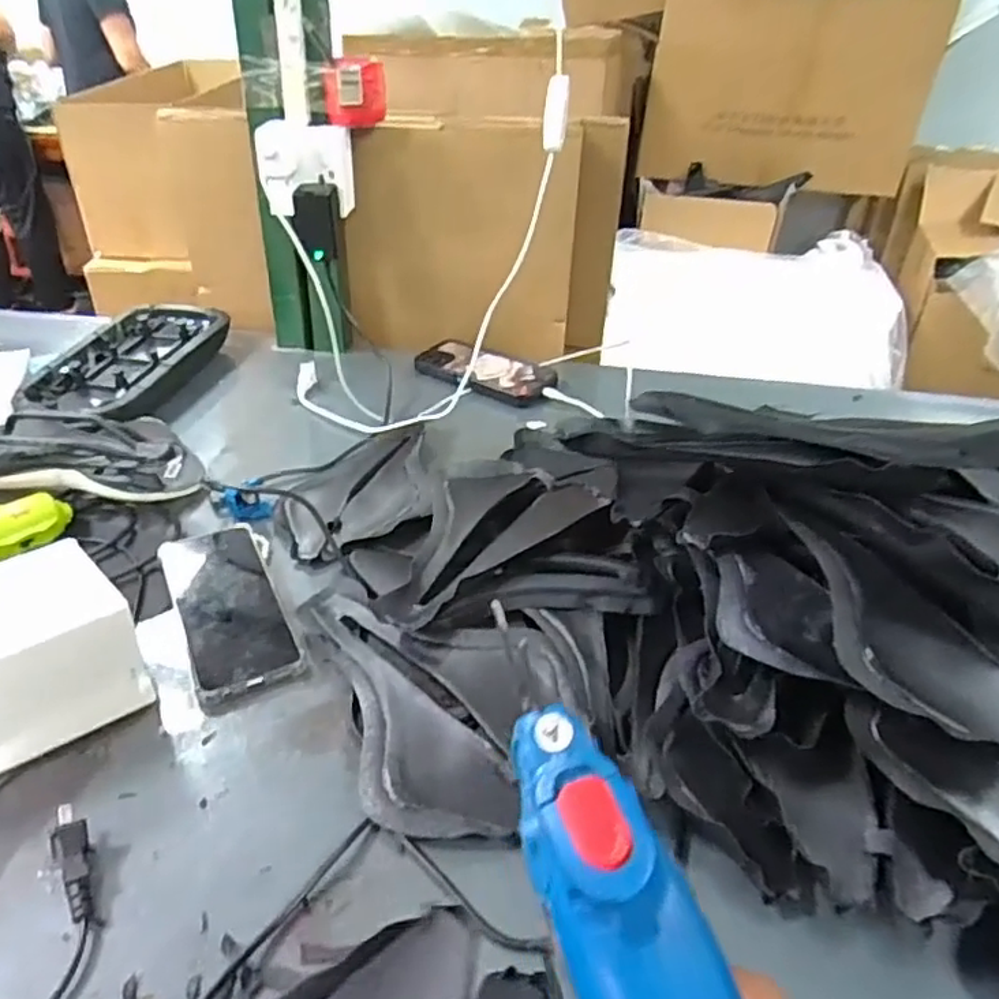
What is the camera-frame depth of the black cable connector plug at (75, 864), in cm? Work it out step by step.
Opposite edges: (61, 805), (87, 923)
Physical size across the line of sight: about 6.7 cm
Apparent size = sqrt((87 - 61)^2 + (923 - 805)^2) = 121 px
Focal length: about 760 px
Distance from the camera = focal length * physical size / apparent size = 760 * 6.7 / 121 = 42.1 cm
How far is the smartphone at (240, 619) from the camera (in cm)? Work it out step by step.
Opposite edges: (212, 532), (256, 691)
Physical size across the line of sight: about 13.0 cm
Apparent size = sqrt((256 - 212)^2 + (691 - 532)^2) = 165 px
Distance from the camera = focal length * physical size / apparent size = 760 * 13.0 / 165 = 59.9 cm
